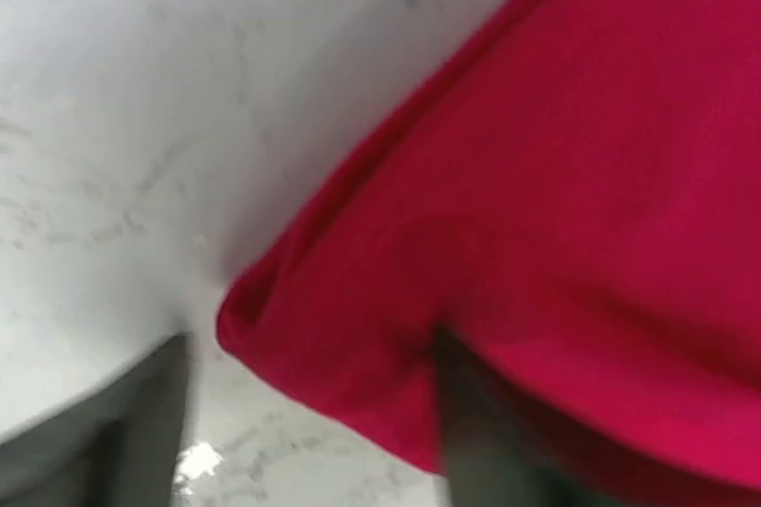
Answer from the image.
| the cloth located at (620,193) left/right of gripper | right |
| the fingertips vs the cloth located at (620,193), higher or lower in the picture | lower |
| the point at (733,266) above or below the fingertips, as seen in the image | above |
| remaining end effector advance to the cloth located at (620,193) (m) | 0.014 |
